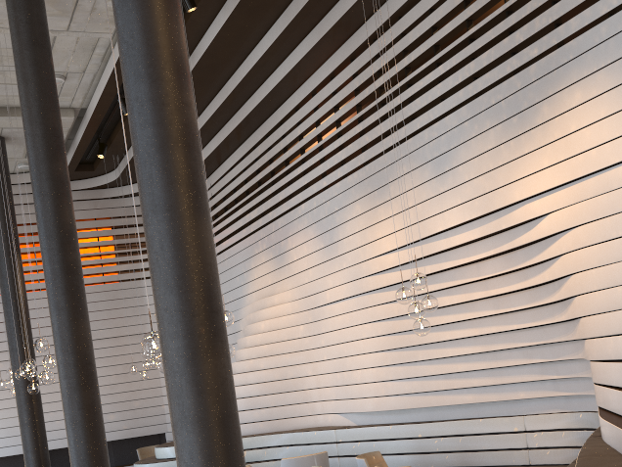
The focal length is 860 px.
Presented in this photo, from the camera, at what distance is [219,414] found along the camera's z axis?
4.64m

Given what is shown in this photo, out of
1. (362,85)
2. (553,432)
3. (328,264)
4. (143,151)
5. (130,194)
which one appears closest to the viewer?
(143,151)

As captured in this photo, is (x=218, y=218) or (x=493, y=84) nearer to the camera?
(x=493, y=84)

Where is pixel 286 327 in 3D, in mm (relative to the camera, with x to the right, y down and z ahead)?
(-356, 1332, 12259)

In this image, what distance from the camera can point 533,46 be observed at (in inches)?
286

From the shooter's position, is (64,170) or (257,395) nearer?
(64,170)

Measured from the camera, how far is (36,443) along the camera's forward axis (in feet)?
43.8

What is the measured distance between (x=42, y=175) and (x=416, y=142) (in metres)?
3.77

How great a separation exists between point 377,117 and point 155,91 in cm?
516

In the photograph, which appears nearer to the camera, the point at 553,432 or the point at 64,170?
the point at 553,432

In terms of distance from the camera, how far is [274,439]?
453 inches

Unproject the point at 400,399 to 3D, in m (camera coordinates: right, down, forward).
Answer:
(1.05, 1.94, 9.95)

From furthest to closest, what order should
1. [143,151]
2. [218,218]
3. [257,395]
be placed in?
[218,218] → [257,395] → [143,151]

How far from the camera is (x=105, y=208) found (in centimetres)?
1738

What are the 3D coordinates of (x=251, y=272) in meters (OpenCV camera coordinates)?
(-0.93, 0.63, 13.81)

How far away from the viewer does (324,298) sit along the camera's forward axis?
446 inches

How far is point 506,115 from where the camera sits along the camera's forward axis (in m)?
7.64

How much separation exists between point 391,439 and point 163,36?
21.3ft

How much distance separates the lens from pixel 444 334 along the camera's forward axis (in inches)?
364

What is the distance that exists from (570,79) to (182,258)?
370cm

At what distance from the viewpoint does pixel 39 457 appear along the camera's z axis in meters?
13.3

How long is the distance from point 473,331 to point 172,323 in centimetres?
486

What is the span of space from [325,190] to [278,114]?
6.34ft
